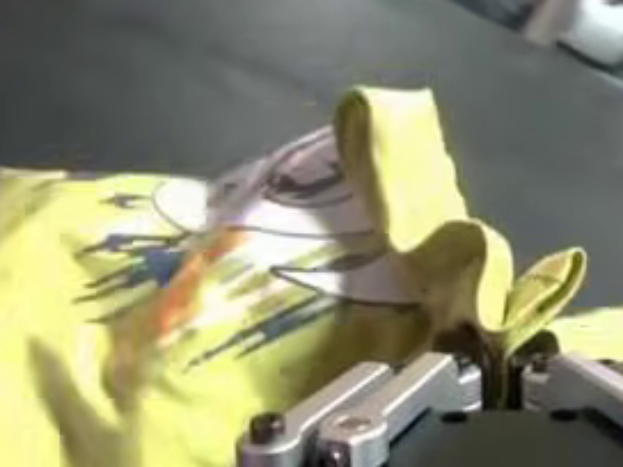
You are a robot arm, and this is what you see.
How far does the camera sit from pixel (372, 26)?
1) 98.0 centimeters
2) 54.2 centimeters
2
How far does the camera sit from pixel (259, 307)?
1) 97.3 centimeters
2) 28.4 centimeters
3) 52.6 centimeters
2
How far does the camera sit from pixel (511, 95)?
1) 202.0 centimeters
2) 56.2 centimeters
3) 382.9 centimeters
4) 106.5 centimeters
2
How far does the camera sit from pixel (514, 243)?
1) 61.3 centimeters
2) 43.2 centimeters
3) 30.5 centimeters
2
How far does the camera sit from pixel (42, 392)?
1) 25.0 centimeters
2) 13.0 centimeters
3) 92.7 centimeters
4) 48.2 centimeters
1
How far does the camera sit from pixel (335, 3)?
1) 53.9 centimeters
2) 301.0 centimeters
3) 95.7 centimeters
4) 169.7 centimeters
1
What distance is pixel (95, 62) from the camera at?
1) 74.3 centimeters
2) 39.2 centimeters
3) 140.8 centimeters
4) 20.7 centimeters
2
